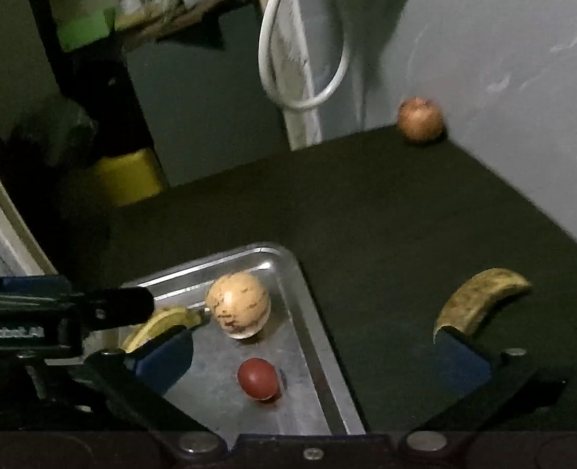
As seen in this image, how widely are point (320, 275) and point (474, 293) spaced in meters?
0.14

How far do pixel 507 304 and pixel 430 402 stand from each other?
0.376 feet

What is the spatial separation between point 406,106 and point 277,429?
429 millimetres

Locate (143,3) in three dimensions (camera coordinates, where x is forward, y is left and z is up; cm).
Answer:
(161.3, 74.8, 115.5)

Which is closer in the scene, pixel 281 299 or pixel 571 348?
pixel 571 348

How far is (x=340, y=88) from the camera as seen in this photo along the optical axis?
77.4cm

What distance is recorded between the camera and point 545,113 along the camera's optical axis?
31.6 centimetres

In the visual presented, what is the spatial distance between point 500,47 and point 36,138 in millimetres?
1710

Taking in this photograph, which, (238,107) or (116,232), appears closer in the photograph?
(116,232)

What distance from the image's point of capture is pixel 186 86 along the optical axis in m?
1.05

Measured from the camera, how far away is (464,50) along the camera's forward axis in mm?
403

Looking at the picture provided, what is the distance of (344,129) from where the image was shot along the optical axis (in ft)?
2.76

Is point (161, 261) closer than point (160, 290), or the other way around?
point (160, 290)

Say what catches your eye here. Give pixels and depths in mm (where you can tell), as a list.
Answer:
- tray (309, 320): 307 mm
- banana (164, 322)
- big striped round fruit (238, 304): 293 mm
- reddish apple (420, 119): 474 mm
- red fruit (259, 378): 264 mm
- dark table (386, 216): 408 mm

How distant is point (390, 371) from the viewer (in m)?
0.27

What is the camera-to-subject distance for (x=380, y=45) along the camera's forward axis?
603 mm

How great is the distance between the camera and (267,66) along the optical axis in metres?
0.59

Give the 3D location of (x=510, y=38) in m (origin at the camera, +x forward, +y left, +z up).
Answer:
(0.320, -0.229, 0.207)
